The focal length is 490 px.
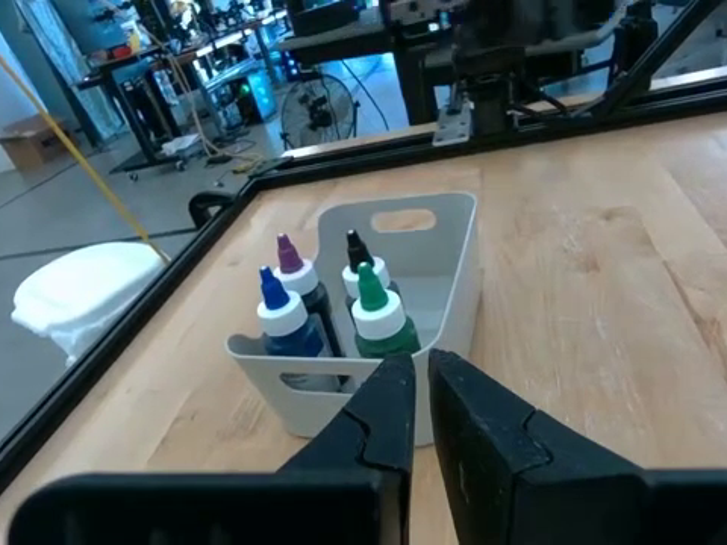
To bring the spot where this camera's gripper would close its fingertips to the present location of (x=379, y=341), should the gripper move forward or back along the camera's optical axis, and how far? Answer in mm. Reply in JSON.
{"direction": "forward", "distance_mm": 156}

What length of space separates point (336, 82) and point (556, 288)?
323.8 cm

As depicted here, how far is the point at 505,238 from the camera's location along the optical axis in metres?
0.492

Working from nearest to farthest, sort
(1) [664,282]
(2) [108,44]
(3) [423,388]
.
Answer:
(3) [423,388], (1) [664,282], (2) [108,44]

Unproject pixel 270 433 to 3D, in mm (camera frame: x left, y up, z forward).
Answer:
(67, -116, 352)

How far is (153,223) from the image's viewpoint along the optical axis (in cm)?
311.3

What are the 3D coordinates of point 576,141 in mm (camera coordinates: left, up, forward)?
(-284, 175, 650)

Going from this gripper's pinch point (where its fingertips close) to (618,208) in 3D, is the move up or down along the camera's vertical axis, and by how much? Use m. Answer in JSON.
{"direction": "up", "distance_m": 0.084}

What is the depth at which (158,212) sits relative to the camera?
10.694ft

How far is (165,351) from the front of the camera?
18.94 inches

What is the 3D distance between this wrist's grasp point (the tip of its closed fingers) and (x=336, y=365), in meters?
0.160

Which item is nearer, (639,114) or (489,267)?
(489,267)

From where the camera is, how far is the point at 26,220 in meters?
3.986

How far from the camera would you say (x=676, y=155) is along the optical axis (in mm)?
542

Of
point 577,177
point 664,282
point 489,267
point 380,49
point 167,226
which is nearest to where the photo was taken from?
point 664,282

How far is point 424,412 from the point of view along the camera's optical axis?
0.961 feet

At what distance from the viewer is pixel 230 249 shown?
655mm

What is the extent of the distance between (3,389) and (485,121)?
87.41 inches

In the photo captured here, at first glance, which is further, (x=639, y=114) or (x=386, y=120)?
(x=386, y=120)

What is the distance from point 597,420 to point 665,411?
0.038 metres

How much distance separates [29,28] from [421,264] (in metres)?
4.828

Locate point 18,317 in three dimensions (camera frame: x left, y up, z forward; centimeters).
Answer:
(91.8, -11.9, 130.8)

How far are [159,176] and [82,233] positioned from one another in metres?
0.898

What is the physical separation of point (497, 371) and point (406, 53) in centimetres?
98.2

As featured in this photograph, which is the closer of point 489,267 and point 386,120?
point 489,267

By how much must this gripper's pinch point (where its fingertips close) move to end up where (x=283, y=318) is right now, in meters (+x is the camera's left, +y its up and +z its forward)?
(0.057, -0.006, 0.173)

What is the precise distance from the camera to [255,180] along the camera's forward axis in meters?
0.812
